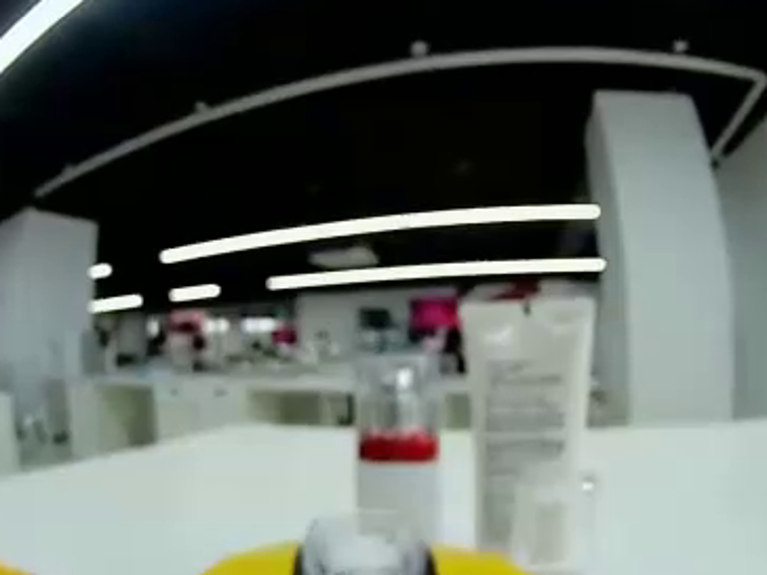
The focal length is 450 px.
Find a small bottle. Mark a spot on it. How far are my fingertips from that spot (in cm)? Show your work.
Where the fingertips would meet: at (405, 535), depth ≈ 12.8 cm
Small bottle: at (399, 496), depth ≈ 18.3 cm
Forward = object depth − fingertip depth = 18.3 − 12.8 = 5.5 cm
Right of the fingertips ≈ 0.2 cm
Down from the fingertips ≈ 0.5 cm
Straight-line distance = √(forward² + right² + down²) = √(5.5² + 0.2² + 0.5²) = 5.5 cm
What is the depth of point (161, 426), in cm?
291.7
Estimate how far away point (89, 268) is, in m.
4.26
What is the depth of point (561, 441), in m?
0.18
